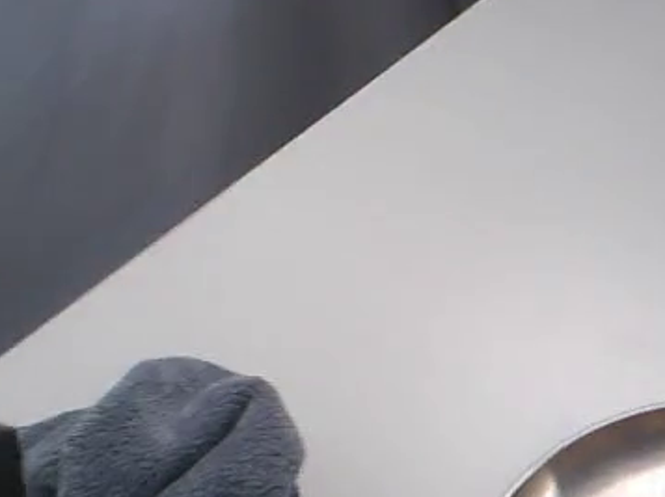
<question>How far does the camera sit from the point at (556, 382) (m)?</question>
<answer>0.50</answer>
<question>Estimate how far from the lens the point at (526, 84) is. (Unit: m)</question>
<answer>0.69</answer>
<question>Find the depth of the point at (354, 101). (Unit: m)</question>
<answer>0.73</answer>
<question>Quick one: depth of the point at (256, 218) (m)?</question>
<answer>0.66</answer>
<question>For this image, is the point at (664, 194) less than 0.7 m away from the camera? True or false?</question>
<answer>true</answer>
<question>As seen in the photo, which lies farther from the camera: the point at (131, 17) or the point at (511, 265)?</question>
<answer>point at (131, 17)</answer>
